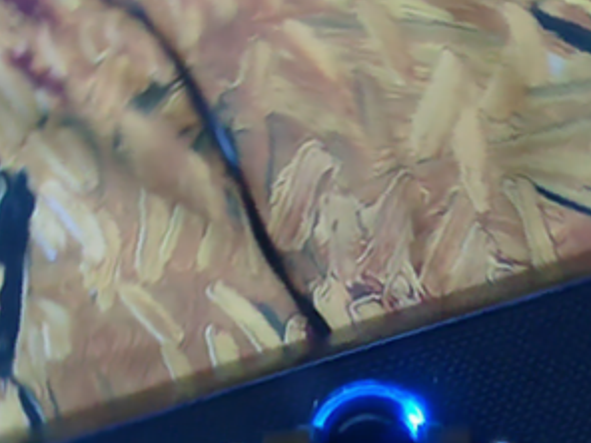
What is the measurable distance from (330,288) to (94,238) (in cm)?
8.4

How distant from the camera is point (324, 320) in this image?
0.323m

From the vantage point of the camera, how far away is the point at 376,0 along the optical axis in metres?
0.315

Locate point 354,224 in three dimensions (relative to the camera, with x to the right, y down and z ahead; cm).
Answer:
(2.1, 0.1, 31.8)

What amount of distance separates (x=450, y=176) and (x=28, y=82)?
15.0cm

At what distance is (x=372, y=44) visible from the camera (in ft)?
1.035

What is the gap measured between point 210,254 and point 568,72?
14.2 cm

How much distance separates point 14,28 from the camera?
0.322m

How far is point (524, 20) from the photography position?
0.311 m

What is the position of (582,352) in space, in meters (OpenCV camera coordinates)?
(0.085, 0.039, 0.262)

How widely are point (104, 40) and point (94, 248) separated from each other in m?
0.072

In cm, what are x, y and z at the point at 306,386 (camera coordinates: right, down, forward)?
(0.3, 4.8, 26.5)

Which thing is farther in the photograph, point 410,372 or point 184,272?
point 184,272

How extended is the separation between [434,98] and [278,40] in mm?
59

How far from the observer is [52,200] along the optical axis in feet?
1.065

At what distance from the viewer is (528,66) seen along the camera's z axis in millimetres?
312

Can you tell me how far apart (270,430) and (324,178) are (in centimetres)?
9.4

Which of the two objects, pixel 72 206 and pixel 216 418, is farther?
pixel 72 206

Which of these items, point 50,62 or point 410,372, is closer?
point 410,372

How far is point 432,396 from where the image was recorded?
0.868 feet

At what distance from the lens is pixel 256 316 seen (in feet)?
1.060
